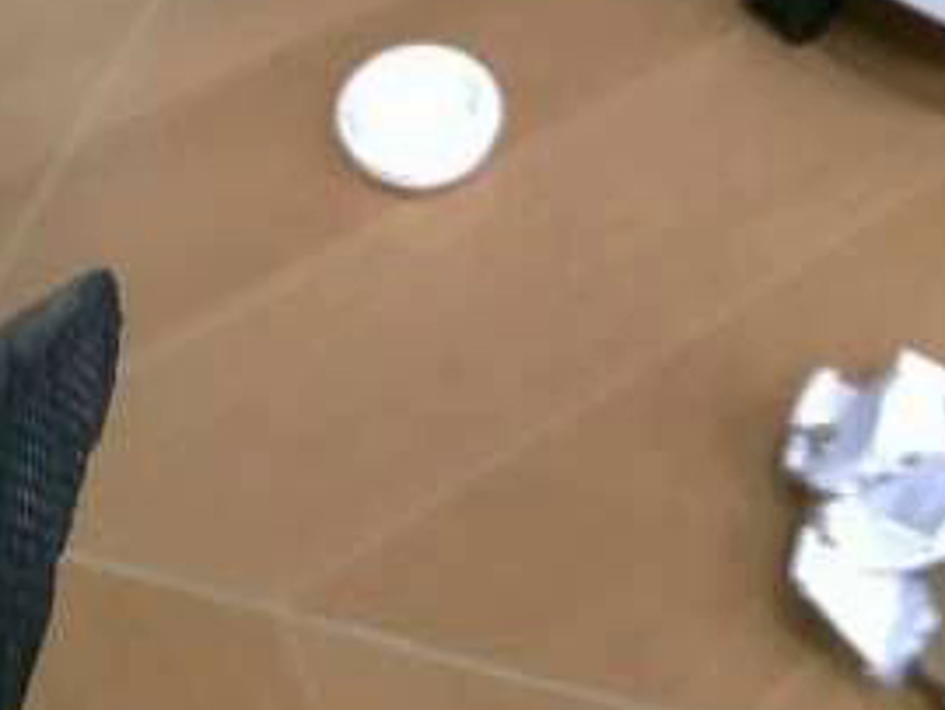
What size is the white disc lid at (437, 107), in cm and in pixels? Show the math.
Actual size ≈ 9.5 cm
Opposite edges: (348, 152), (496, 79)
Size in pixels = √((496 − 348)² + (152 − 79)²) = 165 px
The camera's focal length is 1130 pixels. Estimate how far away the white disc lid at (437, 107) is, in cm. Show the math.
Distance = focal length × actual size / size in pixels = 1130 × 9.5 / 165 = 65.1 cm
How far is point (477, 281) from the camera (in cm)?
61.1
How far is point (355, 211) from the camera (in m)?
0.641
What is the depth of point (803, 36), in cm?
72.1
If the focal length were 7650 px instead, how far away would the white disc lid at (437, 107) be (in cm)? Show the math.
Distance = focal length × actual size / size in pixels = 7650 × 9.5 / 165 = 440.5 cm
